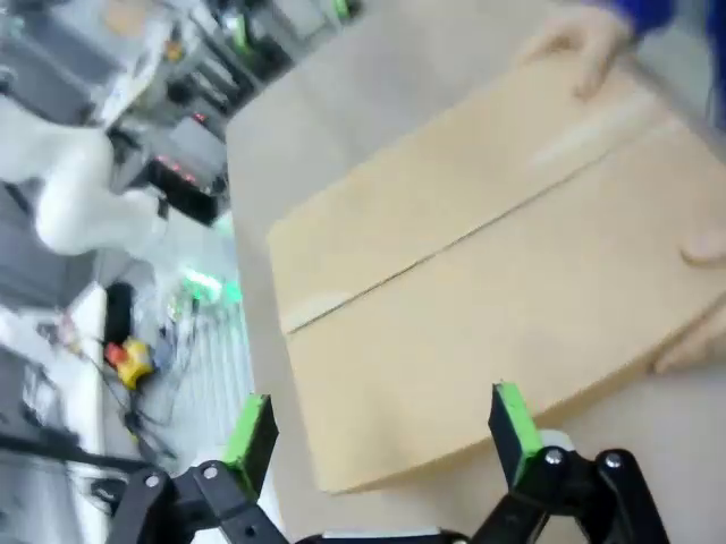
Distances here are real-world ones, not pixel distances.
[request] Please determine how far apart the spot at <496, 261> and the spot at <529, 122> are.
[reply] 118 mm
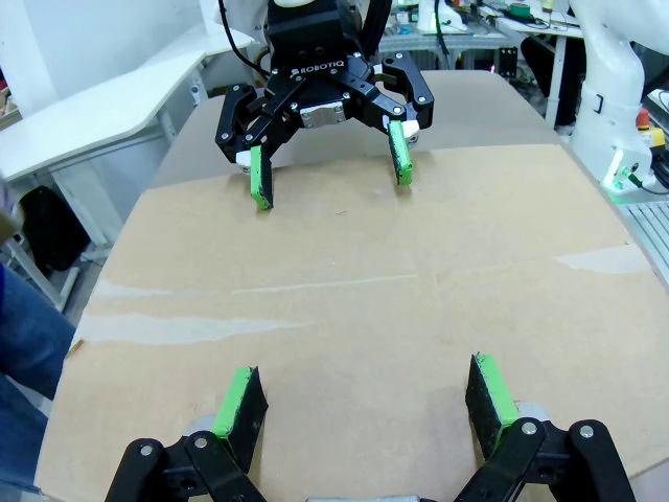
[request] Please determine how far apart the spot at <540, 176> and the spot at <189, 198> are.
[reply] 247 mm
